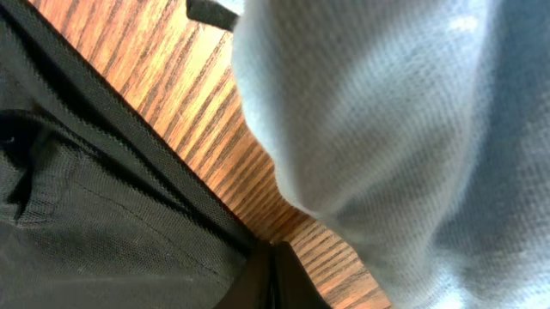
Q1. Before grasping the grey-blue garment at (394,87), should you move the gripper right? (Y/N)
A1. Y

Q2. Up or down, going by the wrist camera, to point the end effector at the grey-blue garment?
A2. up

